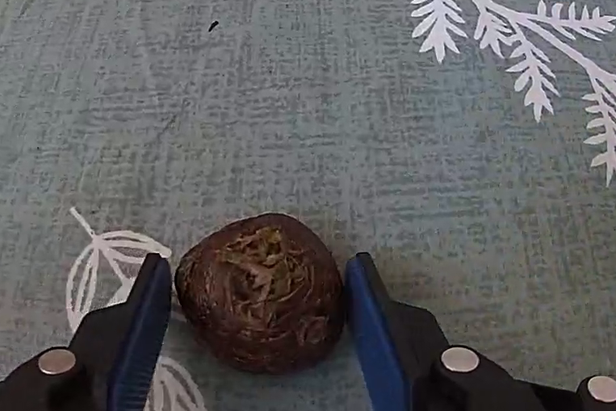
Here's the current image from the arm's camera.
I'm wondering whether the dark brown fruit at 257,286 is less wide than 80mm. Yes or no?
yes
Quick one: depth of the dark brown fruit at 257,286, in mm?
106mm
